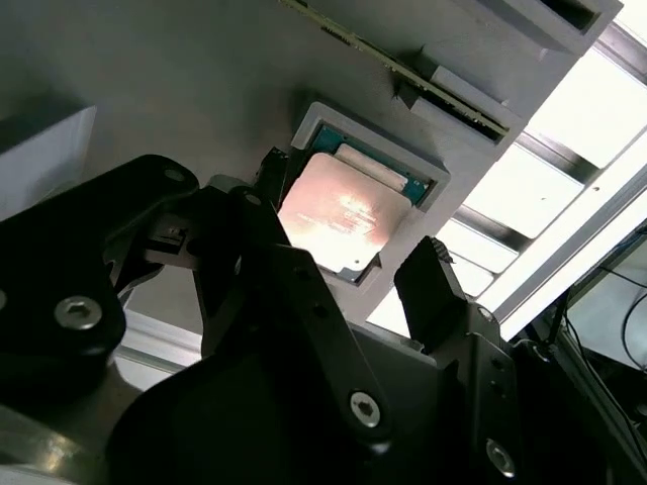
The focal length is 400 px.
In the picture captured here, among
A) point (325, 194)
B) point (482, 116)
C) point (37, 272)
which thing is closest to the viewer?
point (37, 272)

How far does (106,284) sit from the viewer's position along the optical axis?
0.221 ft

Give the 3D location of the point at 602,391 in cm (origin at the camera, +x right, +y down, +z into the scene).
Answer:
(68.8, 37.1, 97.4)

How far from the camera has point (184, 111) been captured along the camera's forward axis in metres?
0.14

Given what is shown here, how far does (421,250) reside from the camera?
14.3 centimetres

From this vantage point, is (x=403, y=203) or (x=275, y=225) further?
(x=403, y=203)

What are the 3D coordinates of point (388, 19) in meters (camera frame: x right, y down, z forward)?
(0.022, -0.071, 0.128)

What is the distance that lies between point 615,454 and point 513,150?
11.4cm

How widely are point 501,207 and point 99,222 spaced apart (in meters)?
0.16

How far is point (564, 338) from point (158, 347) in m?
1.09

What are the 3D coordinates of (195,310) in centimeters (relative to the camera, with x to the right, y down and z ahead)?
(-6.2, 3.5, 19.8)

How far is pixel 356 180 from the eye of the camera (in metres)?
0.14

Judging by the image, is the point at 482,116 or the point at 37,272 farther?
the point at 482,116

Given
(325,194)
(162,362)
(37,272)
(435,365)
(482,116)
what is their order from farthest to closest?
(162,362) > (325,194) > (482,116) > (435,365) > (37,272)

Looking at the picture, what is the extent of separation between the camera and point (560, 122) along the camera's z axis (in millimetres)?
154

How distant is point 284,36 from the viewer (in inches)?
5.16

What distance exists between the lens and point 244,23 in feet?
0.42

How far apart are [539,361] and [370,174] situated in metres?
0.08

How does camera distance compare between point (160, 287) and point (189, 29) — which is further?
point (160, 287)

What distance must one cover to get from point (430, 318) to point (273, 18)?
0.11 meters

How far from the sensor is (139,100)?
142 millimetres

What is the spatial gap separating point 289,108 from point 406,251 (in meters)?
0.08

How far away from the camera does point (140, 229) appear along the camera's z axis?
0.09 metres
